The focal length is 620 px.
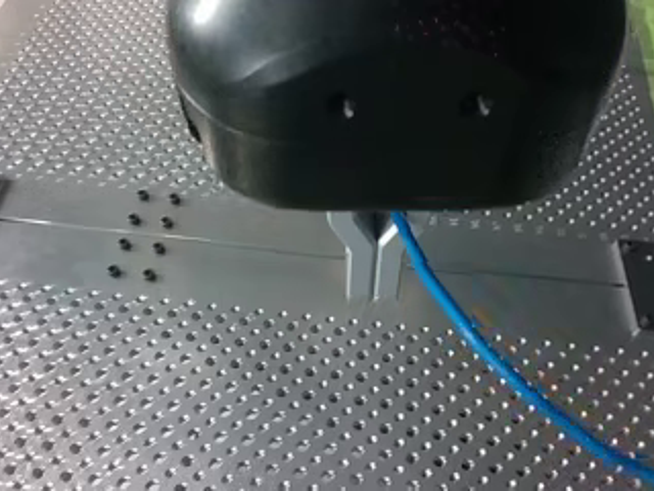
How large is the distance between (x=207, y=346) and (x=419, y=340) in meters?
0.17

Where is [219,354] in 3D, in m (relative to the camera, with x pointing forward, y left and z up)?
(0.490, 0.085, -0.087)

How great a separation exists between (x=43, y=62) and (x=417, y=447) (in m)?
0.58

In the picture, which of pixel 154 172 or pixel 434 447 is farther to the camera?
pixel 154 172

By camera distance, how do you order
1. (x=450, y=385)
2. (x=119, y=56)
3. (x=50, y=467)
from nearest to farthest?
(x=50, y=467) < (x=450, y=385) < (x=119, y=56)

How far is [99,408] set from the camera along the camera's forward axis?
0.46m

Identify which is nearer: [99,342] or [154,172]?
[99,342]

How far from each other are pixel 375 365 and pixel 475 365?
81 millimetres

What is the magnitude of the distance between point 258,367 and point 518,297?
23.2 centimetres

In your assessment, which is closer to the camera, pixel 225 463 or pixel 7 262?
pixel 225 463

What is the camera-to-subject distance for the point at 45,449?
44.1cm

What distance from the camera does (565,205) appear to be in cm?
61.2

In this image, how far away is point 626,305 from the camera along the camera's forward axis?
541 millimetres

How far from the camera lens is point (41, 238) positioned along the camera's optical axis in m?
0.55

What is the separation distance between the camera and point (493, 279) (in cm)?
55.2

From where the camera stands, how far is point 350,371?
0.49 meters

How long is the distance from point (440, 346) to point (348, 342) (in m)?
0.07

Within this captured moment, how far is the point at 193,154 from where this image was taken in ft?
2.07

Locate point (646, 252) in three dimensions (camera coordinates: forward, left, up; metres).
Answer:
(0.573, -0.293, -0.007)

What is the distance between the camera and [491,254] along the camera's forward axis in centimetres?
56.9

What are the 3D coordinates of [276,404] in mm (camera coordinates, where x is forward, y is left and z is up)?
(467, 38, -120)

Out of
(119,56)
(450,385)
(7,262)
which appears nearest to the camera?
(450,385)

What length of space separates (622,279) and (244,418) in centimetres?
35.5
